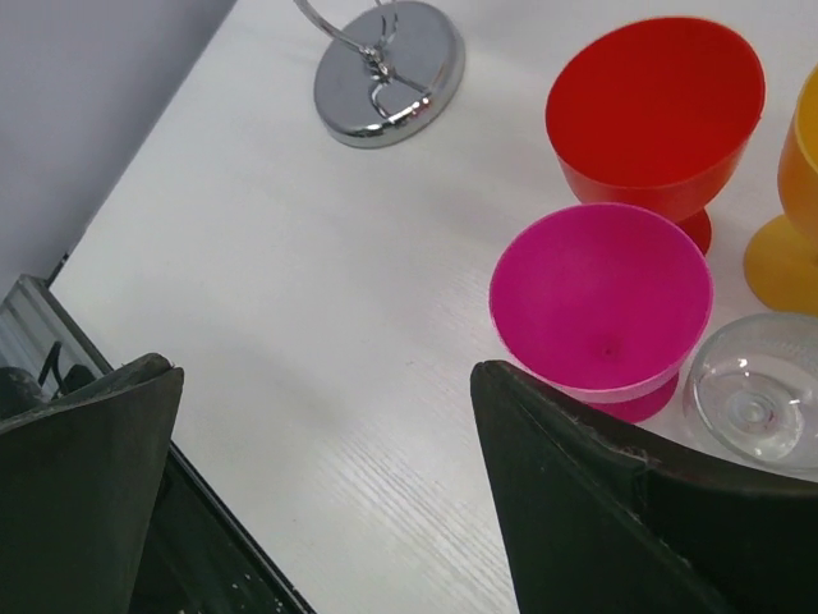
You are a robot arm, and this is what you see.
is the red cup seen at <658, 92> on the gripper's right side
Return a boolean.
True
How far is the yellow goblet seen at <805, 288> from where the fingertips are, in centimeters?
Approximately 33.2 centimeters.
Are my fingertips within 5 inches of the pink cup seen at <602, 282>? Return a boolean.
False
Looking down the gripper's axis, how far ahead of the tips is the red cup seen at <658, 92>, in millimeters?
Estimated 171 millimeters.
